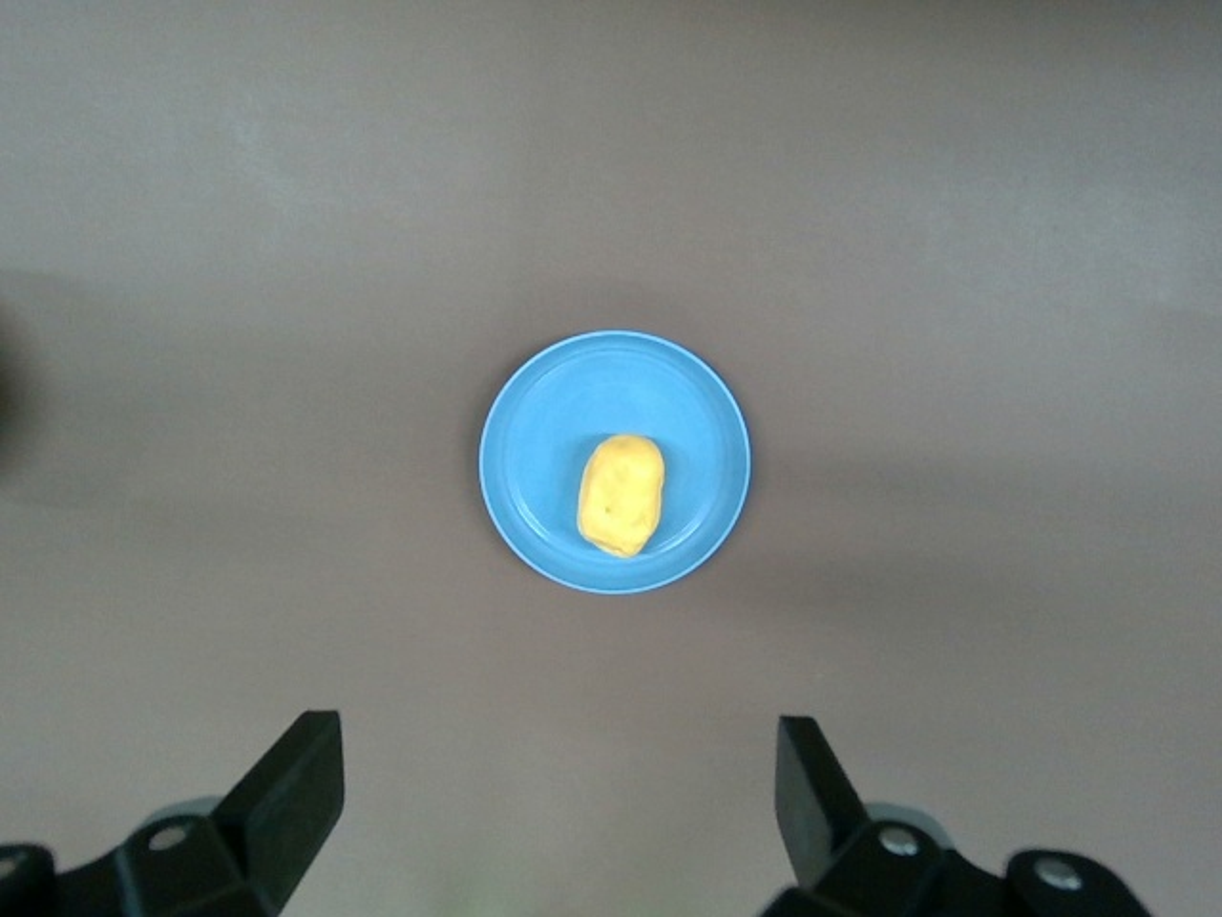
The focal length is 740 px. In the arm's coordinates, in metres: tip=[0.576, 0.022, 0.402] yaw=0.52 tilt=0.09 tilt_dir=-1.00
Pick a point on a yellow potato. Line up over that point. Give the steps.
Yellow potato: at (625, 469)
Going straight down, the gripper lands at: (593, 431)
Offset right in the picture ≈ 0.023 m
Offset up in the picture ≈ -0.020 m
Picture right, in the arm's axes = (cos(yaw), sin(yaw)) = (cos(0.52), sin(0.52)) = (0.868, 0.497)
Picture up, in the arm's axes = (-sin(yaw), cos(yaw)) = (-0.497, 0.868)
Move = offset right * picture right + offset up * picture up = 0.023 * (0.868, 0.497) + (-0.020) * (-0.497, 0.868) = (0.030, -0.006) m
Goal = tip + move = (0.576, 0.022) + (0.030, -0.006) = (0.606, 0.016) m
Distance to move = sqrt(0.030^2 + (-0.006)^2) = 0.031 m
Lined up already (within 0.02 m)? 0.031 >= 0.02, so no
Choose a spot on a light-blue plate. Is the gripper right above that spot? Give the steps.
Light-blue plate: at (596, 386)
Going straight down, the gripper lands at: (593, 431)
Offset right in the picture ≈ 0.003 m
Offset up in the picture ≈ 0.034 m
Picture right, in the arm's axes = (cos(yaw), sin(yaw)) = (cos(0.52), sin(0.52)) = (0.868, 0.497)
Picture up, in the arm's axes = (-sin(yaw), cos(yaw)) = (-0.497, 0.868)
Move = offset right * picture right + offset up * picture up = 0.003 * (0.868, 0.497) + 0.034 * (-0.497, 0.868) = (-0.014, 0.031) m
Goal = tip + move = (0.576, 0.022) + (-0.014, 0.031) = (0.562, 0.053) m
Distance to move = sqrt((-0.014)^2 + 0.031^2) = 0.034 m
Lined up (within 0.02 m)? 0.034 >= 0.02, so no
